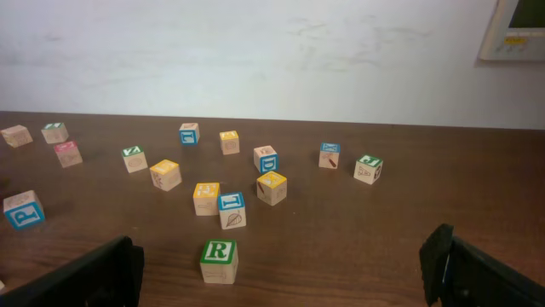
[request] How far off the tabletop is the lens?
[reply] It's 9.8 inches up.
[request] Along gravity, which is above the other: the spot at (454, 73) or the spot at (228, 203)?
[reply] The spot at (454, 73) is higher.
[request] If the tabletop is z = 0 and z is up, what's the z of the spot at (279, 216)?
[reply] It's 0.0 inches up.
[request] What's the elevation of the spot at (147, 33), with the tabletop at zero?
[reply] It's 7.3 inches up.
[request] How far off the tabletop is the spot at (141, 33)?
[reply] Its height is 7.3 inches.
